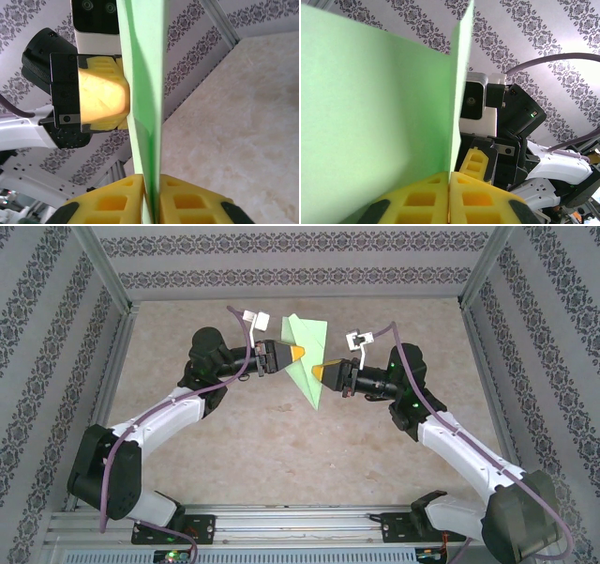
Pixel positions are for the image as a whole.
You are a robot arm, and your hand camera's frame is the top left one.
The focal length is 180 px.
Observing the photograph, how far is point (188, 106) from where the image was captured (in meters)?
0.686

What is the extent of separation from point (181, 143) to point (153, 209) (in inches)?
20.01

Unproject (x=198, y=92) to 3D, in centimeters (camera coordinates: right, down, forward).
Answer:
(18.5, -8.0, 70.0)

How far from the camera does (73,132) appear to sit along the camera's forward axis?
26.5cm

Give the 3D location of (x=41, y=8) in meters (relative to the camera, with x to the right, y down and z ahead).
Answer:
(-0.348, -0.341, 0.587)

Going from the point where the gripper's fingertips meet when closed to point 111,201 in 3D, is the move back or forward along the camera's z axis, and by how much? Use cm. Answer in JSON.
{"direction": "back", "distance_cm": 2.2}

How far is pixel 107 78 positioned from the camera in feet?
0.324

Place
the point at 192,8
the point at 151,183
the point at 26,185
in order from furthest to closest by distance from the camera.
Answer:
1. the point at 192,8
2. the point at 26,185
3. the point at 151,183

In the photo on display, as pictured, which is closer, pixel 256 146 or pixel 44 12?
pixel 256 146

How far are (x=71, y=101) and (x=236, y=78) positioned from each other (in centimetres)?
56.1

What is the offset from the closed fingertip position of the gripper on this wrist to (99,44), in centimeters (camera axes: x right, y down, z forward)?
(-4.4, -9.5, 6.4)

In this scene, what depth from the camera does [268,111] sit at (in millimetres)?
422

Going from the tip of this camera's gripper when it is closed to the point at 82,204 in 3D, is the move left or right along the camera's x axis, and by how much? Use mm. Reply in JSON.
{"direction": "left", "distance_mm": 23}

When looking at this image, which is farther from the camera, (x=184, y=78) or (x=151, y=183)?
(x=184, y=78)

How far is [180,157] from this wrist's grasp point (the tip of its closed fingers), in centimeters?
46.1

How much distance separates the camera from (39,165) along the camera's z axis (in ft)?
2.378

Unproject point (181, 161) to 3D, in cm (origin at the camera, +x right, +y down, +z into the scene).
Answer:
(9.0, 13.6, 51.9)

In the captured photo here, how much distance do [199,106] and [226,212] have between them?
0.599 metres

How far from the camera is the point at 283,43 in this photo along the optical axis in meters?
0.540

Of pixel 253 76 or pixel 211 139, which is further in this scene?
pixel 253 76

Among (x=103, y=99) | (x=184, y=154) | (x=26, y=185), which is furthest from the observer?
(x=184, y=154)

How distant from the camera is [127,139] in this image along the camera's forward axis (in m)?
0.792

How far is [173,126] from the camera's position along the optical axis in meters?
0.672

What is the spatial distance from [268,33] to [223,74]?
0.206 m

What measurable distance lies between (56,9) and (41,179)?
530 millimetres

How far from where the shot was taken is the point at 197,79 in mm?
812

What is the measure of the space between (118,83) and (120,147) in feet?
2.385
